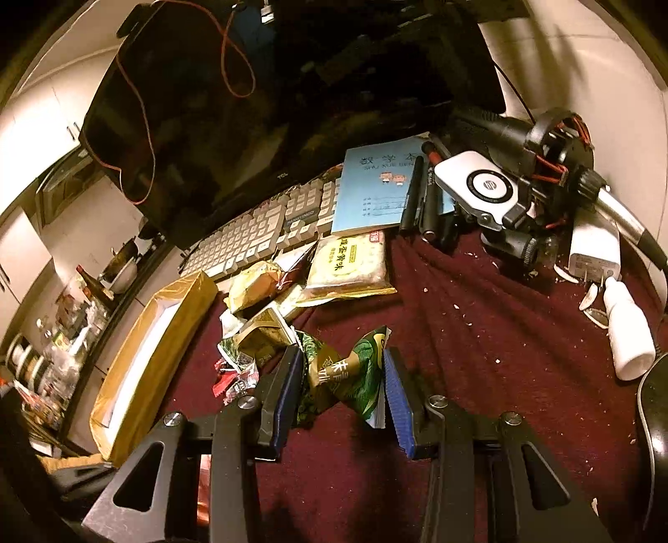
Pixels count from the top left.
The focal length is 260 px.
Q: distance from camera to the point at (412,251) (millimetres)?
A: 203
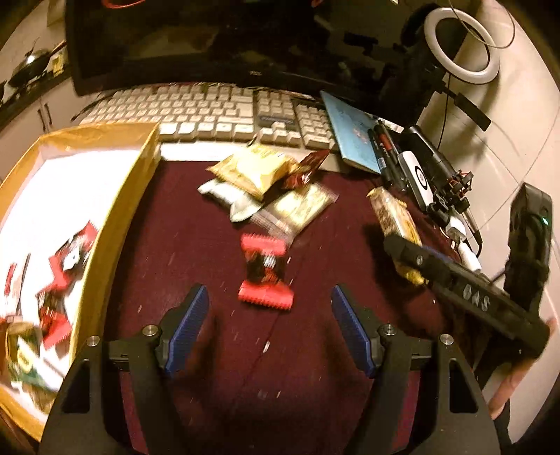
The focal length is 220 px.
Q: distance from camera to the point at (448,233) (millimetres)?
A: 251
